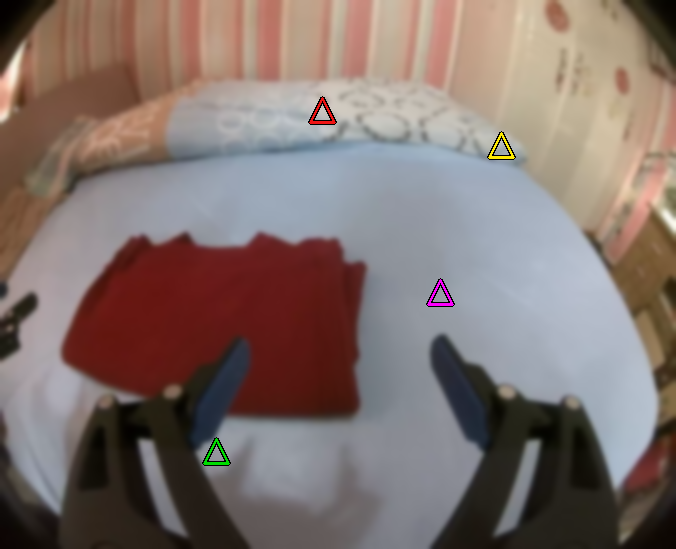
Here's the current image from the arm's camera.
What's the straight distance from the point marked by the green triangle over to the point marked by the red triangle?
About 826 mm.
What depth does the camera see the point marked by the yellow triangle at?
About 753 mm.
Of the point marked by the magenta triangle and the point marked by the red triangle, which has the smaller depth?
The point marked by the magenta triangle.
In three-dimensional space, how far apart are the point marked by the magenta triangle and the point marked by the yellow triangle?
About 783 mm.
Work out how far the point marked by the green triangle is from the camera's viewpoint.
About 199 mm.
